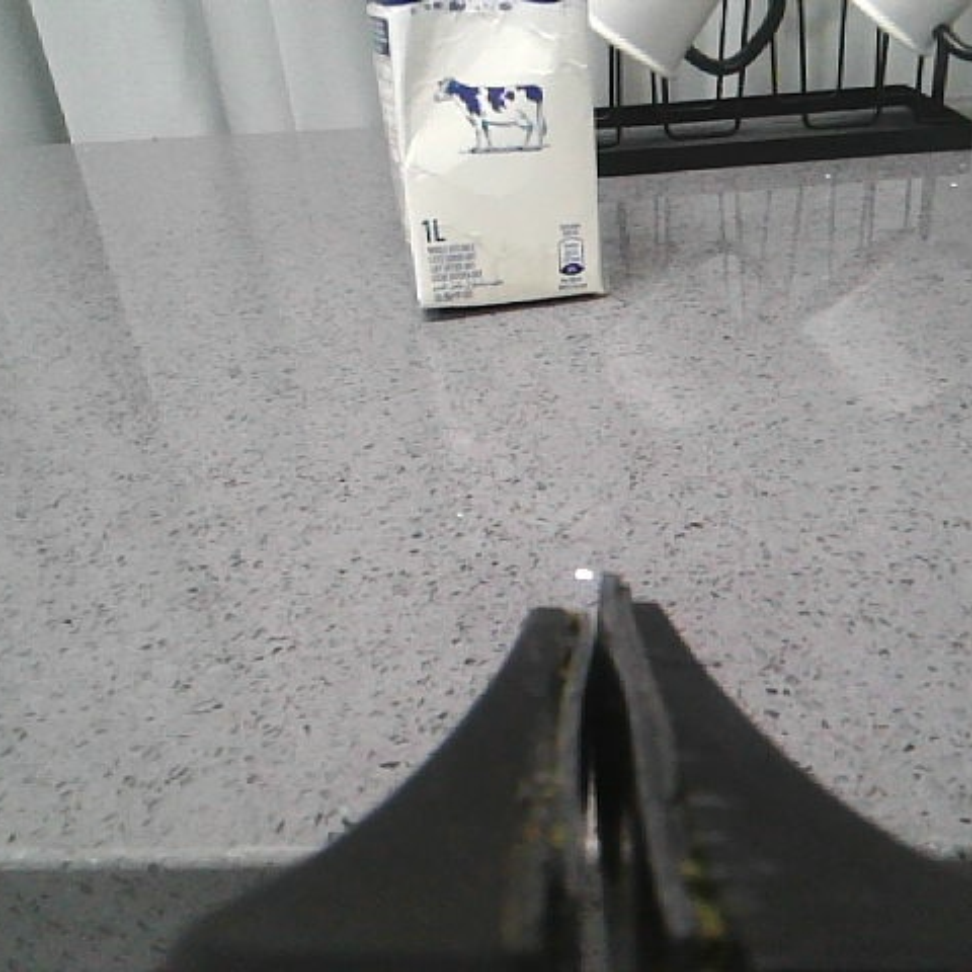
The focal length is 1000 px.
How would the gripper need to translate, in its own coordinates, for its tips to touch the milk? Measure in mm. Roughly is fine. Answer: 32 millimeters to the left / 68 millimeters up / 281 millimeters forward.
